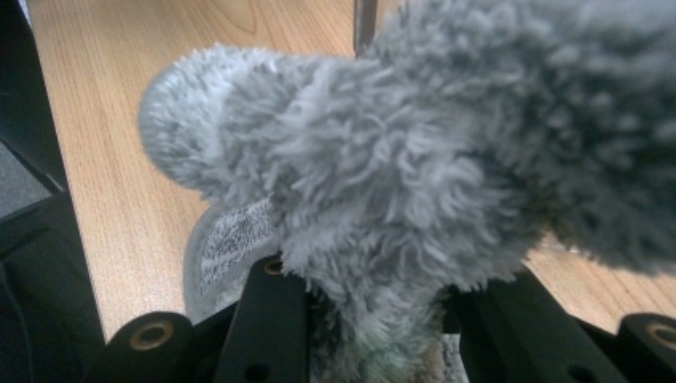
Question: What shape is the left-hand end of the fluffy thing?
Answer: Rounded and blunt

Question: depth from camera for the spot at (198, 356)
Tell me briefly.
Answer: Roughly 6.4cm from the viewpoint.

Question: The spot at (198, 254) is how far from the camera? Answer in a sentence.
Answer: The spot at (198, 254) sits about 11.3cm away.

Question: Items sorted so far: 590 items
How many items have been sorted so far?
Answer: So far, 590 items have been sorted.

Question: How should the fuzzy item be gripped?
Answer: Gently but firmly, since it's soft

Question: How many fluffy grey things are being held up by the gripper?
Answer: There is one fluffy grey thing in the gripper.

